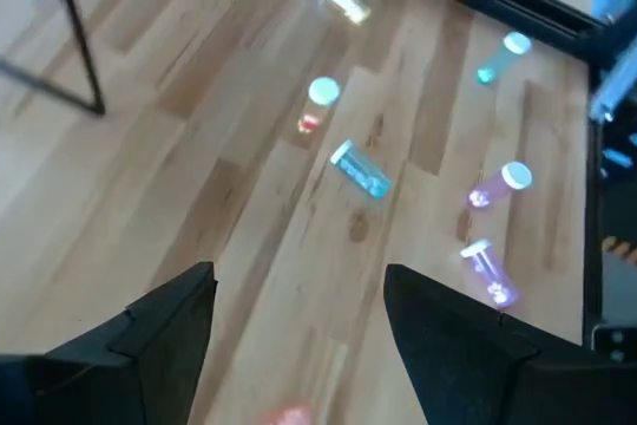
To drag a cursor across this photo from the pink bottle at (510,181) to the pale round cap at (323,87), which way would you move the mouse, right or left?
left

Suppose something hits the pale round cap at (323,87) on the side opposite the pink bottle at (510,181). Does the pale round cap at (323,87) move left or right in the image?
right

